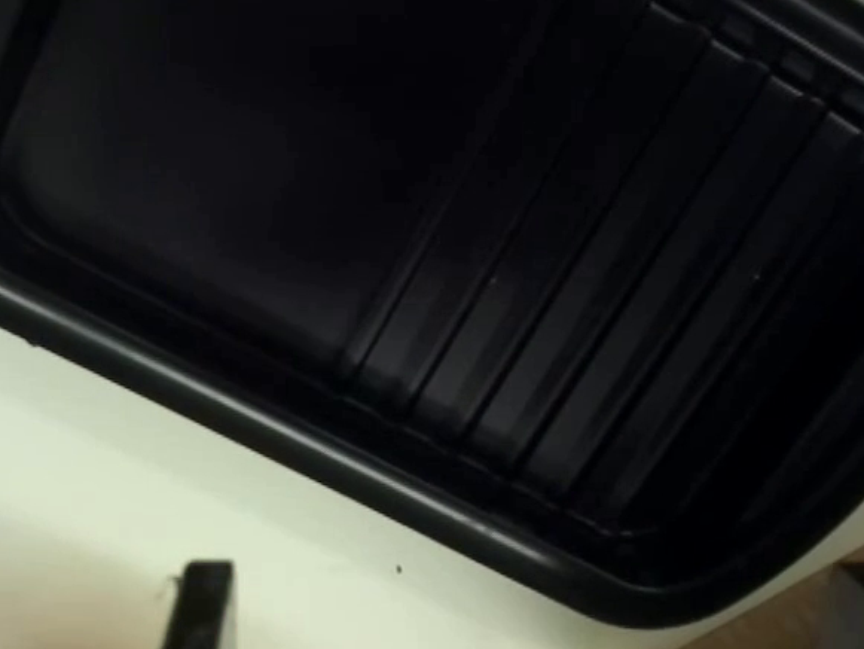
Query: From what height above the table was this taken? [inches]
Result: 11.2
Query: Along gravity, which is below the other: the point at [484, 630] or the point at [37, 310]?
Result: point at [484, 630]
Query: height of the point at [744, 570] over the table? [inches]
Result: 1.1
